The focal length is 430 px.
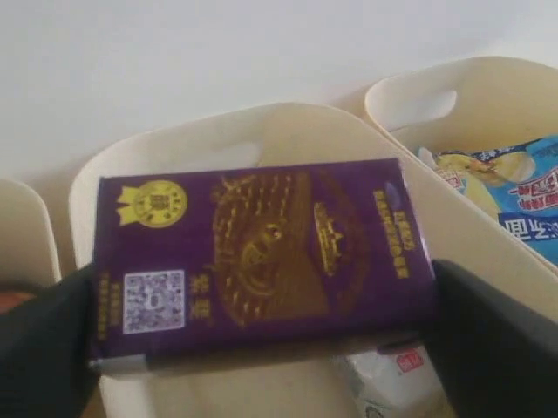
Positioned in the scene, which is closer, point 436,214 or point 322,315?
point 322,315

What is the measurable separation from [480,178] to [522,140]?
0.242ft

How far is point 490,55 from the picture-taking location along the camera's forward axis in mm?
362

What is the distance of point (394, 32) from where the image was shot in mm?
297

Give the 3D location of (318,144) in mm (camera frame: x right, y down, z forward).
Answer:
(28, -31, 295)

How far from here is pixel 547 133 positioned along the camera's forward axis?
353mm

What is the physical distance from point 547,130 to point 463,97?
70 mm

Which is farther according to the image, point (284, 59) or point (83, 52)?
point (284, 59)

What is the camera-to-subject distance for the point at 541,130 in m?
0.355

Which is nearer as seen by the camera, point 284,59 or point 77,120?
point 77,120

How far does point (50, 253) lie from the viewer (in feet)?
0.661

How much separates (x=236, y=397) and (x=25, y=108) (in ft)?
0.647

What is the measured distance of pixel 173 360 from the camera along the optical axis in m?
0.066

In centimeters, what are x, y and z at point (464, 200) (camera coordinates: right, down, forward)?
(9.6, 0.6, 22.3)

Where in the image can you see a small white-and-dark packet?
(389, 384)

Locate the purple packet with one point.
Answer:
(262, 253)

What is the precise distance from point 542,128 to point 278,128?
224 mm

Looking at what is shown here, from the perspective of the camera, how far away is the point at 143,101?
0.247m

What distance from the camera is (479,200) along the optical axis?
31.6 cm
